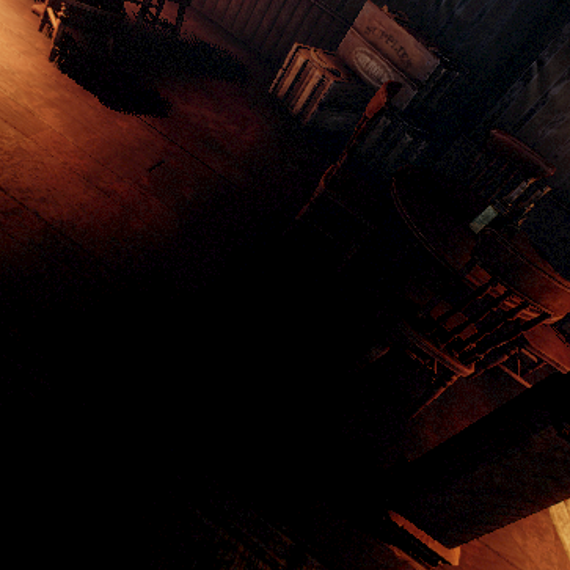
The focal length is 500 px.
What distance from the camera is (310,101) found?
17.2ft

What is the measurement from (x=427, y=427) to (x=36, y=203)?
2682mm

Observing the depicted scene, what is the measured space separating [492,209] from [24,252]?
2.79 metres

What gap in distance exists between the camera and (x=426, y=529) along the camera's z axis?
7.76ft

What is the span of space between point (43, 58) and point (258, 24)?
10.8ft

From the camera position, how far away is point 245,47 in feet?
20.6

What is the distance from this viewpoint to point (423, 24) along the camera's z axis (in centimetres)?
580

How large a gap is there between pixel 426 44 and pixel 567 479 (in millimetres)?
4190

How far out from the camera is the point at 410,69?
498cm

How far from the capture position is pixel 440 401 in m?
3.47

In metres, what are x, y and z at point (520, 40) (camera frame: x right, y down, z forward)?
(2.44, -2.62, 5.64)

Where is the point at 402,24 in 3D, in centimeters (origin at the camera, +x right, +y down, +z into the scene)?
(115, -265, 524)

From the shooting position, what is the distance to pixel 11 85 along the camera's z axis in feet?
10.7

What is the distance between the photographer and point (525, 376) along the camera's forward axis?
4.16 metres

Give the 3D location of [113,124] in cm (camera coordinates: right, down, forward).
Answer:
(-130, -120, 361)

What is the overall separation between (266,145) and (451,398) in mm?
2702

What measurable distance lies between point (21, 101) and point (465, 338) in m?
3.24

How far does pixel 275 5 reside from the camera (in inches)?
239
